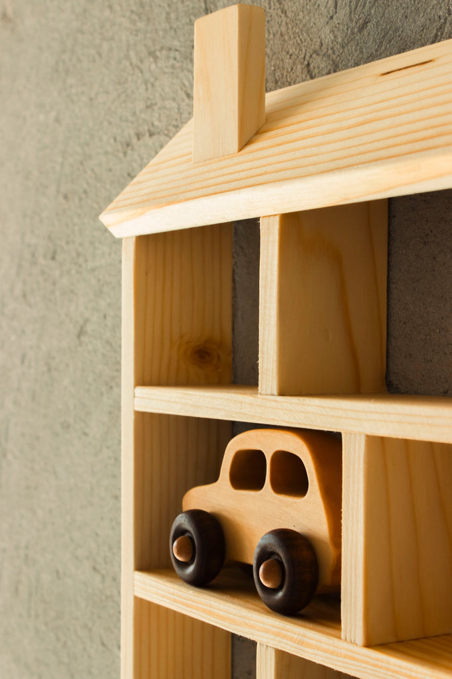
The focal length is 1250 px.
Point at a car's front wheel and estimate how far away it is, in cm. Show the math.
Location: (285, 570)
Edges: (281, 528), (289, 615)
Apparent size = √((289 − 281)² + (615 − 528)²) = 87 px
True size ≈ 3.7 cm
Distance from the camera = focal length × true size ÷ apparent size = 1250 × 3.7 ÷ 87 = 53.2 cm
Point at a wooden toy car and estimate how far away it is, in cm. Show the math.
Location: (267, 517)
Edges: (199, 585), (335, 439)
Apparent size = √((335 − 199)² + (585 − 439)²) = 200 px
True size ≈ 8.9 cm
Distance from the camera = focal length × true size ÷ apparent size = 1250 × 8.9 ÷ 200 = 55.6 cm
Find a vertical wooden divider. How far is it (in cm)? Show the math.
Location: (323, 301)
Edges: (315, 393), (333, 207)
Apparent size = √((333 − 315)² + (393 − 207)²) = 187 px
True size ≈ 8.2 cm
Distance from the camera = focal length × true size ÷ apparent size = 1250 × 8.2 ÷ 187 = 54.8 cm
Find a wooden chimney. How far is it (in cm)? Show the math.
Location: (228, 81)
Edges: (219, 157), (237, 4)
Apparent size = √((237 − 219)² + (157 − 4)²) = 154 px
True size ≈ 7.0 cm
Distance from the camera = focal length × true size ÷ apparent size = 1250 × 7.0 ÷ 154 = 56.8 cm
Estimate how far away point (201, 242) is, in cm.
64.7
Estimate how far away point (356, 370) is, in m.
0.57
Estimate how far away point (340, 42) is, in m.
0.62
